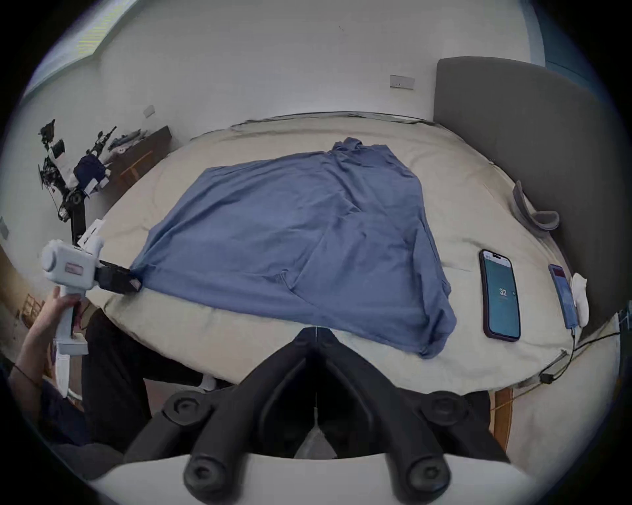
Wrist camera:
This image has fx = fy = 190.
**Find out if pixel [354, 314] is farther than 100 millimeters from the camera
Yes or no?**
Yes

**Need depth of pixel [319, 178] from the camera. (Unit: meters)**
It's 0.43 meters away.

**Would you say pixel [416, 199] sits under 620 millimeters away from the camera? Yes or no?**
Yes

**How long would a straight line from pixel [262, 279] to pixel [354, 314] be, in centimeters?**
I get 14 centimeters.

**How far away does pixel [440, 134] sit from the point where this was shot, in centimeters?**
That's 71 centimeters.

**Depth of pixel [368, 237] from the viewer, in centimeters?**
Around 30 centimeters.

